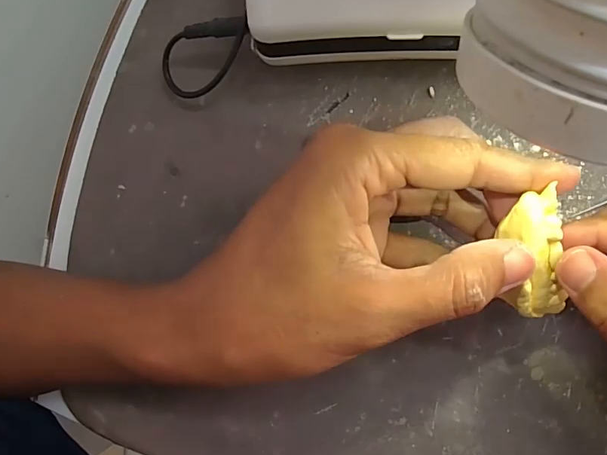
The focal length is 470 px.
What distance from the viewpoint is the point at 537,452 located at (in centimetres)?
18.9

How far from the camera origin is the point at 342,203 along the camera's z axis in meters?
0.14

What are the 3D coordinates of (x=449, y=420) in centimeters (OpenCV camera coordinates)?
(6.5, 9.1, 19.6)

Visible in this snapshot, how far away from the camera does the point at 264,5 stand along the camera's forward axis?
0.17 meters

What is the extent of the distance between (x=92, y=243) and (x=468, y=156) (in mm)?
186

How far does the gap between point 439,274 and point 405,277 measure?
0.01 m

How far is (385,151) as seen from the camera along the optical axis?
14.1cm

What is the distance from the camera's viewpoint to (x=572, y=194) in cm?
19.7

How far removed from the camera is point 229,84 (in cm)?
22.4

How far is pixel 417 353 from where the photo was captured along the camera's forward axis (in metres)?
0.20

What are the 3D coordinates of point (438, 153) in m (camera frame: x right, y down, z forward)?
(0.042, -0.024, 0.141)

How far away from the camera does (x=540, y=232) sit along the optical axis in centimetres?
13.7

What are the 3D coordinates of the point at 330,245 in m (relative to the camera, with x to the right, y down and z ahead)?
(0.008, 0.005, 0.137)

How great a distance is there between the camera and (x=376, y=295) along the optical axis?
0.13 m
